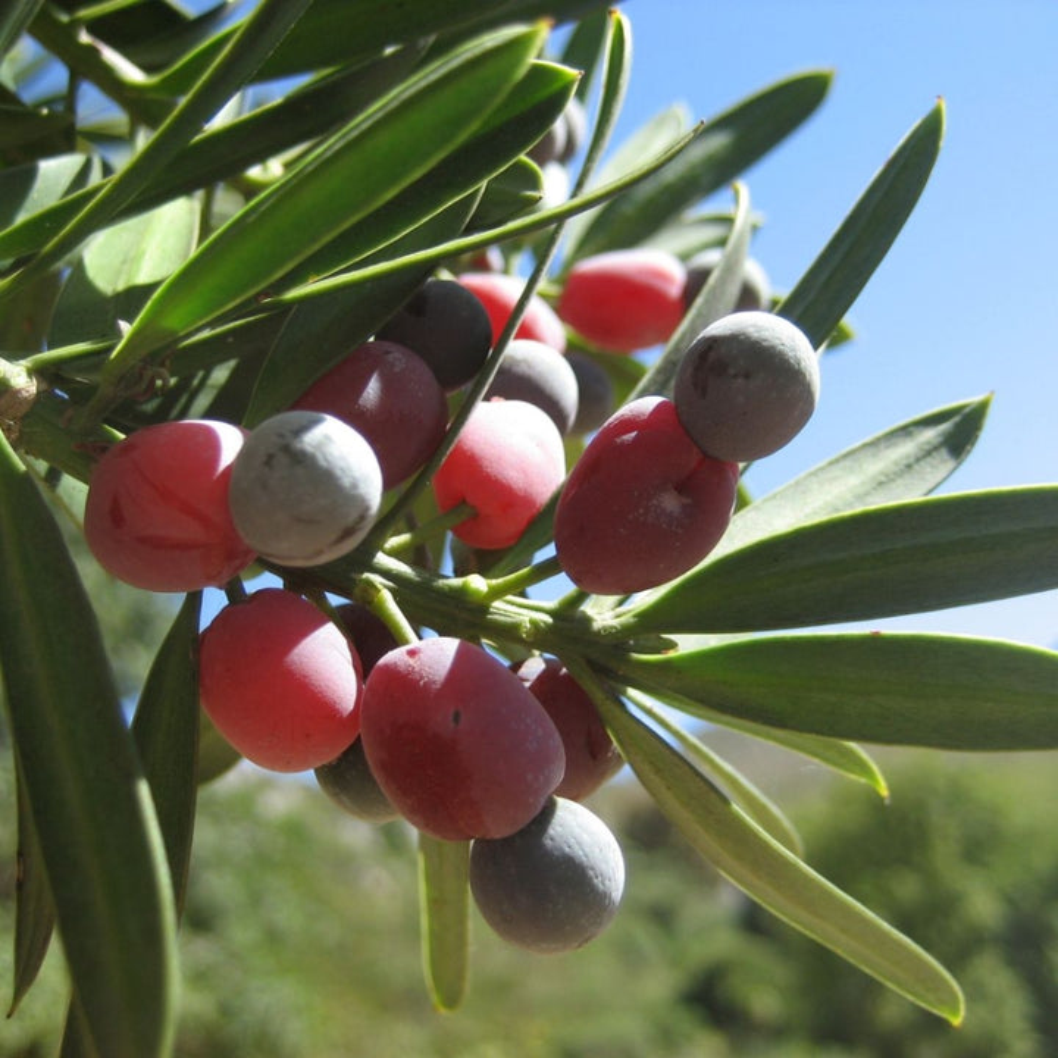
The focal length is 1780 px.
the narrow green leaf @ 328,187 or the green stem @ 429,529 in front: narrow green leaf
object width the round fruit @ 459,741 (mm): 12
